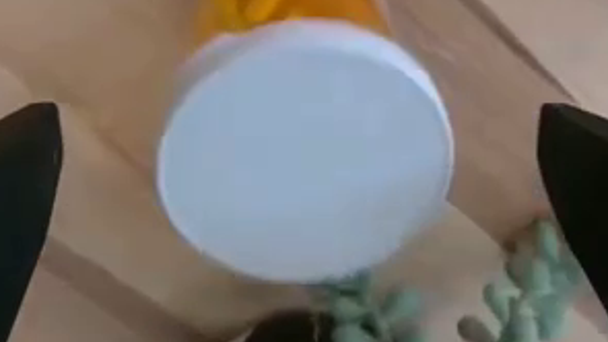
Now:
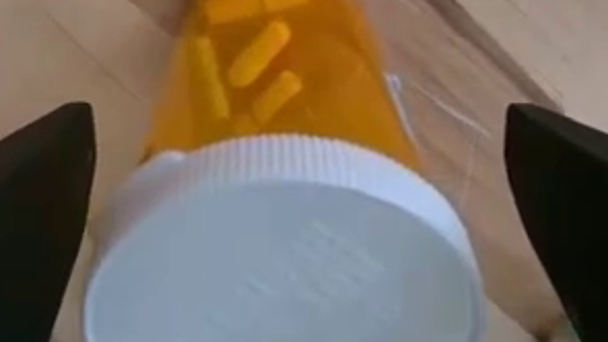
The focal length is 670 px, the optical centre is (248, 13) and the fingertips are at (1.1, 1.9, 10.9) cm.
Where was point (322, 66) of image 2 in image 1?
[324, 3]
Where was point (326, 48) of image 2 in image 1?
out of view
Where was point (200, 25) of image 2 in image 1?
out of view
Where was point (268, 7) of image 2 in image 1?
out of view
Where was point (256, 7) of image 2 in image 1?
out of view
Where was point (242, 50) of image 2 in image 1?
out of view
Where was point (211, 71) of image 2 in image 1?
[231, 8]
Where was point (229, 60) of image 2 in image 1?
out of view
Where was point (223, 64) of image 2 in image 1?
[241, 2]
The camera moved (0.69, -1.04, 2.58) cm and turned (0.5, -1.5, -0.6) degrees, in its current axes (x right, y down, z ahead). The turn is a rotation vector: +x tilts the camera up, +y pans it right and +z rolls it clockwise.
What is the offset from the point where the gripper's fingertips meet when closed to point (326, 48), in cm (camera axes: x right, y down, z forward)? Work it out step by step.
In image 1: out of view, so can't triangulate
Estimated depth ≈ 10.8 cm
Right of the camera = (x − centre x) × depth ÷ focal length = (326 − 248) × 10.8 ÷ 670 = 1.3 cm
Down from the camera = (y − centre y) × depth ÷ focal length = (48 − 13) × 10.8 ÷ 670 = 0.6 cm
From the fingertips = (right, down, depth) − fingertips = (1.3, 0.6, 10.8) − (1.1, 1.9, 10.9) = (0.2, -1.3, -0.1) cm
Between the fingers? maybe
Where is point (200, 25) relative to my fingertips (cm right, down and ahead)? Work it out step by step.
In image 1: out of view, so can't triangulate
Estimated depth ≈ 12.1 cm
Right of the camera = (x − centre x) × depth ÷ focal length = (200 − 248) × 12.1 ÷ 670 = -0.9 cm
Down from the camera = (y − centre y) × depth ÷ focal length = (25 − 13) × 12.1 ÷ 670 = 0.2 cm
From the fingertips = (right, down, depth) − fingertips = (-0.9, 0.2, 12.1) − (1.1, 1.9, 10.9) = (-2.0, -1.7, 1.2) cm
Between the fingers? no
